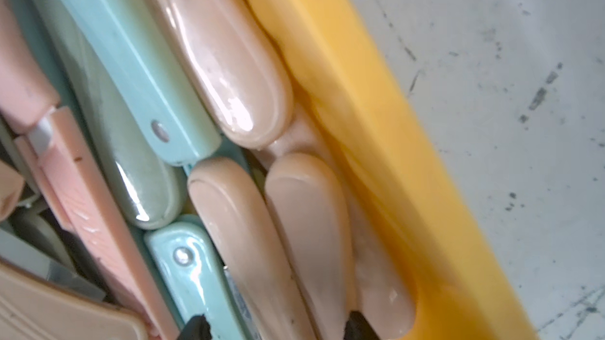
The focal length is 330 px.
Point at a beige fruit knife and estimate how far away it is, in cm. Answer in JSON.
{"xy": [229, 204], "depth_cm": 9.1}
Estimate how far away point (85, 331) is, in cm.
9.5
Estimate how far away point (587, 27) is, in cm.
9.9
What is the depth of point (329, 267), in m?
0.095
